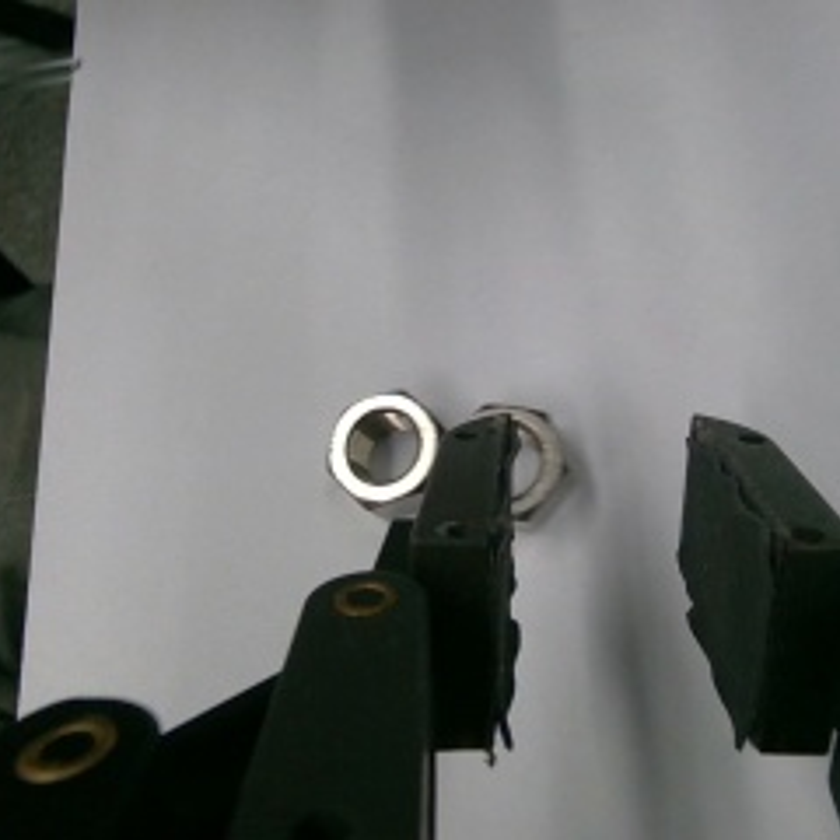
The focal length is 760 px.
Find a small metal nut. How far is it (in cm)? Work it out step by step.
Position in the image: (386, 414)
Edge pixels: (364, 506), (402, 393)
Span in the image = √((402 − 364)² + (506 − 393)²) = 119 px
Real span ≈ 2.2 cm
Depth = focal length × real span ÷ span in the image = 760 × 2.2 ÷ 119 = 14.1 cm
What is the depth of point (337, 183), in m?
0.175
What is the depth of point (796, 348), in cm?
14.8
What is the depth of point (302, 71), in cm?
18.7
